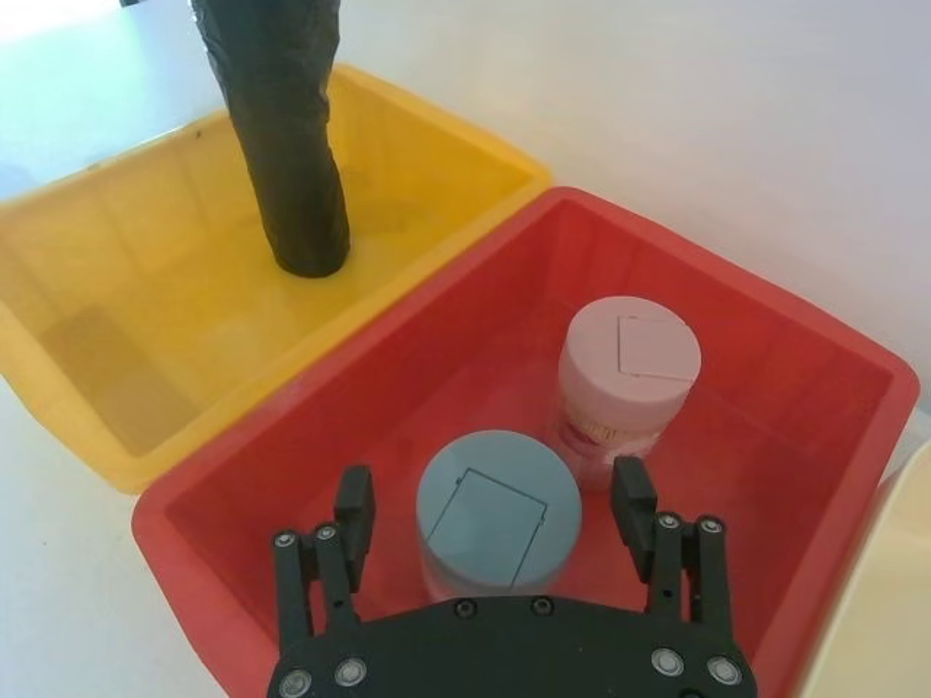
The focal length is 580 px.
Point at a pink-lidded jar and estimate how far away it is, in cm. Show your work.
Pixel: (632, 355)
Edge pixels: (559, 365), (671, 421)
Size in the image = sqrt((671 - 559)**2 + (421 - 365)**2) = 125 px
Physical size ~ 4.6 cm
Distance = focal length * physical size / size in the image = 580 * 4.6 / 125 = 21.3 cm
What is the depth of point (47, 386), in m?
0.207
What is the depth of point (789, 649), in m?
0.158
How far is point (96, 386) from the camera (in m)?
0.284
